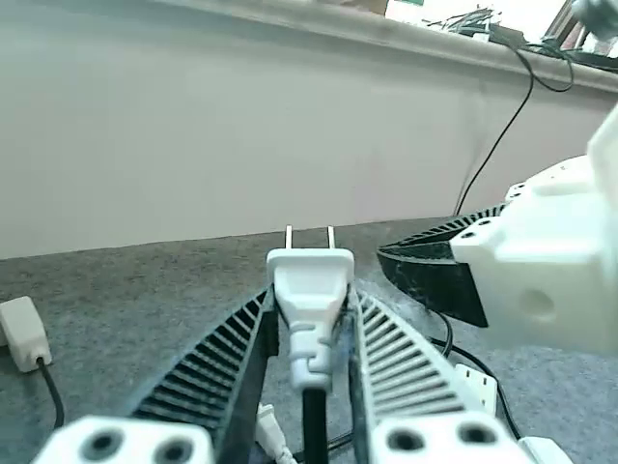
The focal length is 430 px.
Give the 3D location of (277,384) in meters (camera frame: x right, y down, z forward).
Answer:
(-0.022, 0.105, 0.303)

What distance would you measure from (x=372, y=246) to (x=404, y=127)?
0.151 metres

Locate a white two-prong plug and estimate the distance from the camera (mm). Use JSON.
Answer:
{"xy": [310, 275], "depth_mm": 128}

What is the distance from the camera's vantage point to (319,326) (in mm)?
118

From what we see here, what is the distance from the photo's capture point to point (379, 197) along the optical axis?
568 millimetres

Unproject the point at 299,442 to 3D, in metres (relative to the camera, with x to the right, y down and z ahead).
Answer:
(-0.005, 0.126, 0.264)

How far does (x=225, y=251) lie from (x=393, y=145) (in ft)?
0.805

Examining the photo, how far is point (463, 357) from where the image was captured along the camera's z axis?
0.357 metres

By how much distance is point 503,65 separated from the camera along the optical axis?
56.2 cm

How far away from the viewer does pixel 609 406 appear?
0.335 meters

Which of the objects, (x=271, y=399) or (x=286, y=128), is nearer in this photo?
(x=271, y=399)

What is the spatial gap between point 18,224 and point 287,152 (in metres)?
0.258

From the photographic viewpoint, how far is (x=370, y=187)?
21.80 inches

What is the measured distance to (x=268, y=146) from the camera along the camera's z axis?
17.97 inches

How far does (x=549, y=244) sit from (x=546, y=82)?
60.6 centimetres

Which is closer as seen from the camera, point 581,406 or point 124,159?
point 581,406

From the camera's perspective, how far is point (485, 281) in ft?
0.463
